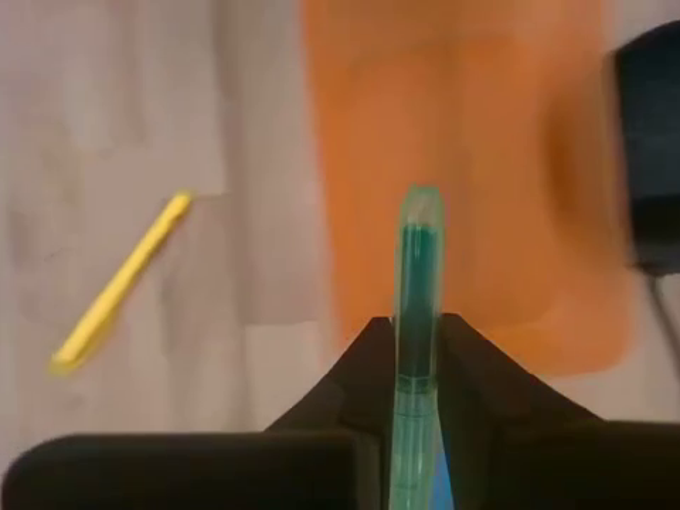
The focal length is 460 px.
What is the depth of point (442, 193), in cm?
26.2
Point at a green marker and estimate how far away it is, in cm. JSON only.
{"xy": [420, 254], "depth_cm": 9.8}
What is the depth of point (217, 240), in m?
0.272
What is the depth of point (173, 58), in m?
0.270
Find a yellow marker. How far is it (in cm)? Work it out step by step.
Position in the image: (70, 356)
Edge pixels: (57, 373), (191, 196)
Size in pixels = √((191 - 57)² + (373 - 196)²) = 222 px
Real size ≈ 13.8 cm
Distance from the camera = focal length × real size / size in pixels = 460 × 13.8 / 222 = 28.6 cm
